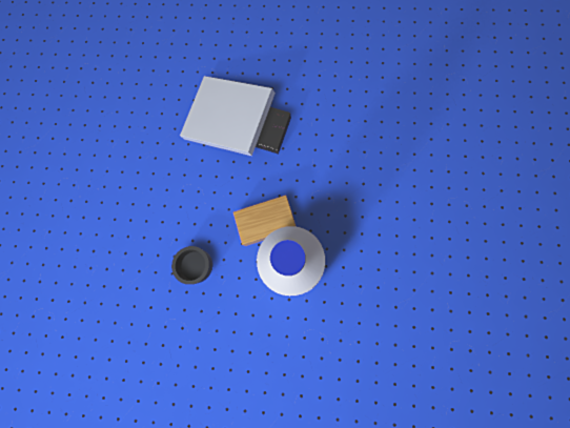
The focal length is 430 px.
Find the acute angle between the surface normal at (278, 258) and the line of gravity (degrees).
0
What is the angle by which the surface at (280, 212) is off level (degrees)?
0
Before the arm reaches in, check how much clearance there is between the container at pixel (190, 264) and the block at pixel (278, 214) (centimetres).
4.1
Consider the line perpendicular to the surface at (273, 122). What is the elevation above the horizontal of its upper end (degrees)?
90
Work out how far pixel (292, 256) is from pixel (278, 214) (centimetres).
12.6
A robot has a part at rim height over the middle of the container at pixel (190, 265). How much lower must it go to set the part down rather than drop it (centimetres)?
1.8
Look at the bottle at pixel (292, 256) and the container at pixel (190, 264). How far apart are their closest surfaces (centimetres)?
6.4
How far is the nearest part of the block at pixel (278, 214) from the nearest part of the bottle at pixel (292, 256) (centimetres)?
0.6
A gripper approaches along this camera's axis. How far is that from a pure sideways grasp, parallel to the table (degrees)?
80
